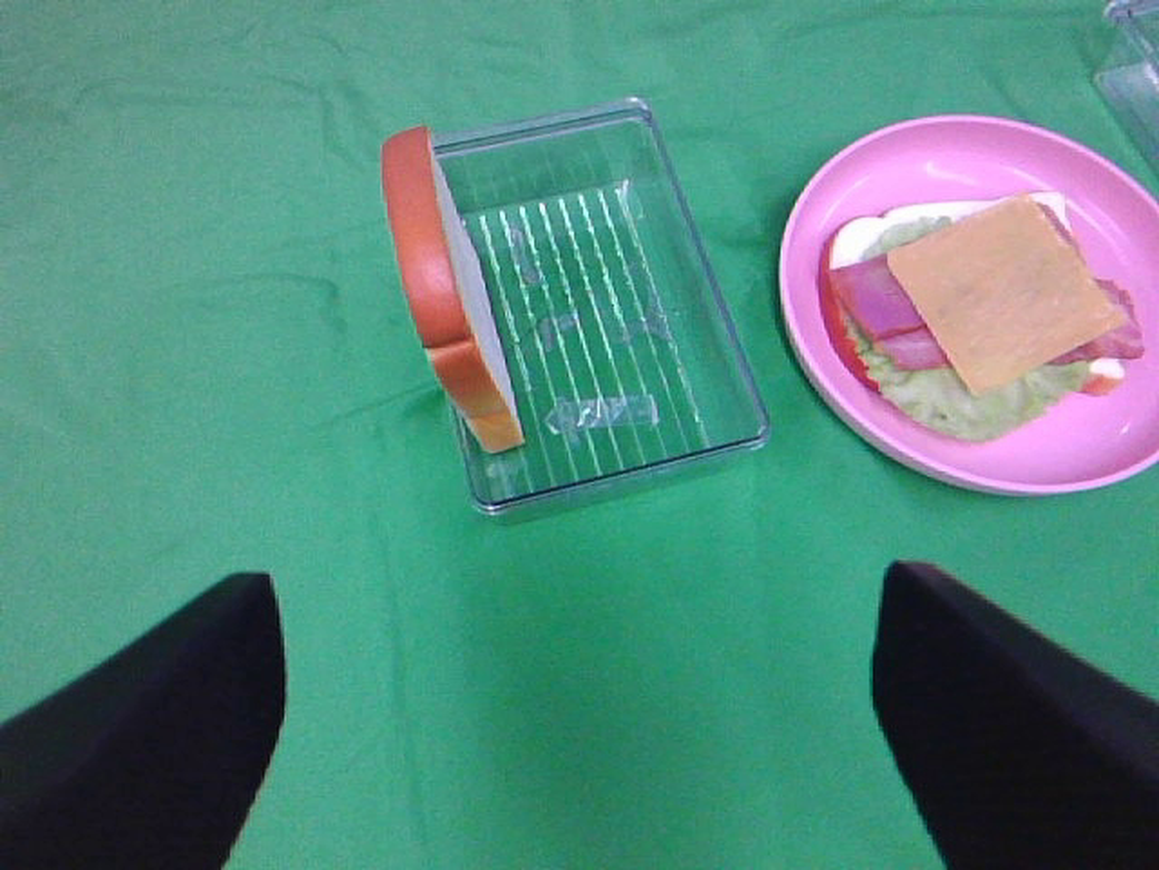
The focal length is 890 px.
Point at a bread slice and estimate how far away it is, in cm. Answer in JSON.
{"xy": [440, 270], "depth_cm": 31.4}
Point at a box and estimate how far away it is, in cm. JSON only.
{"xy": [634, 385], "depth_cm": 44.5}
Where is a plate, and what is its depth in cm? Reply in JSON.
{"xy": [1089, 443], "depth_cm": 43.3}
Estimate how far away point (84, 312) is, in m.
0.454
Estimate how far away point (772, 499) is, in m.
0.425
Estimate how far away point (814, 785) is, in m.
0.377
